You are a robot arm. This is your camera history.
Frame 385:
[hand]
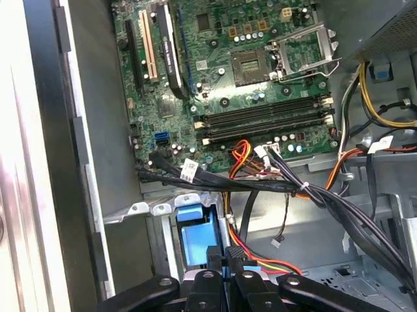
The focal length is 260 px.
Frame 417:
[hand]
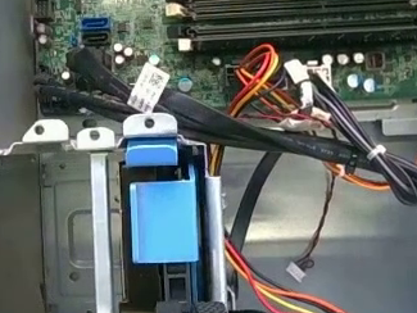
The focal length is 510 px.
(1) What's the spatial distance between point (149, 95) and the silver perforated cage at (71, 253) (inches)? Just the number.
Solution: 5.4
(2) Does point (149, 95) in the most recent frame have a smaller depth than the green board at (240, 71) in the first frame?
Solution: Yes.
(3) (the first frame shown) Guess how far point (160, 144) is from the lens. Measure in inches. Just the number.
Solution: 12.3
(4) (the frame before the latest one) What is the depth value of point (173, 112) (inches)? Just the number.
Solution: 12.5
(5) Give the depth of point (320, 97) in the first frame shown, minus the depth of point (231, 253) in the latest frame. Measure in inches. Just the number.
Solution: 1.9
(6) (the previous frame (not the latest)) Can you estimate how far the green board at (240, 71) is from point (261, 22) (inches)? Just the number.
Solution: 2.5
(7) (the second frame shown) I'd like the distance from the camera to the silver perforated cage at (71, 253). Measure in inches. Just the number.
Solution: 12.4
